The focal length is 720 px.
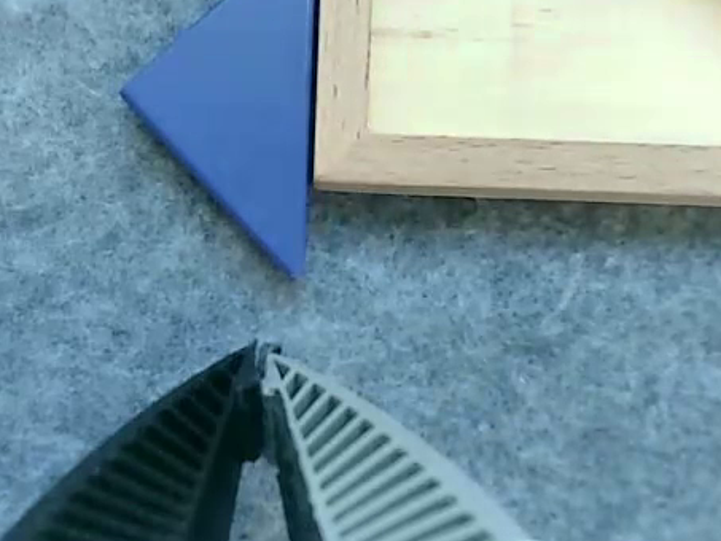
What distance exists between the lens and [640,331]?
0.456 feet

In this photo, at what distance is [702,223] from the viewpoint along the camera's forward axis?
14.2cm

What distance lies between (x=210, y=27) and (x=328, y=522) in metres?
0.086

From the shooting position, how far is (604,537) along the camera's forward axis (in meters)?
0.135

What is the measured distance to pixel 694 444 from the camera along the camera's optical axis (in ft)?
0.453

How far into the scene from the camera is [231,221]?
13.3 centimetres

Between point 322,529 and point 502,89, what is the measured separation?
3.49 inches

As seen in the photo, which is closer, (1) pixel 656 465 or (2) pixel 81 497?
(2) pixel 81 497

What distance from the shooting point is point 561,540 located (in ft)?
0.441

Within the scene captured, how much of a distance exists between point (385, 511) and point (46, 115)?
9.6cm

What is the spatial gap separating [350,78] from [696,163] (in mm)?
63

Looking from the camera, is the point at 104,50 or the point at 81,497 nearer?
the point at 81,497

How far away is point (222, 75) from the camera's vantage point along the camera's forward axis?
12.5 cm

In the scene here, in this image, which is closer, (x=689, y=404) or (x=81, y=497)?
(x=81, y=497)

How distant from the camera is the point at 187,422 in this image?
0.346ft

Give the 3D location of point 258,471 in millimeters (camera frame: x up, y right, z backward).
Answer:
(-36, -18, -129)

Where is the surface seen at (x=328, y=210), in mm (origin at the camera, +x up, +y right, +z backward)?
(11, -6, -136)

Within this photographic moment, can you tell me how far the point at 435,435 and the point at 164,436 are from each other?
0.053 meters

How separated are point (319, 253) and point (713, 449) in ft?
0.265

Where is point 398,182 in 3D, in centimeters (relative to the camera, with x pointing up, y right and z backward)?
(1.6, 0.7, -12.8)

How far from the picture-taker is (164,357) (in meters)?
0.131
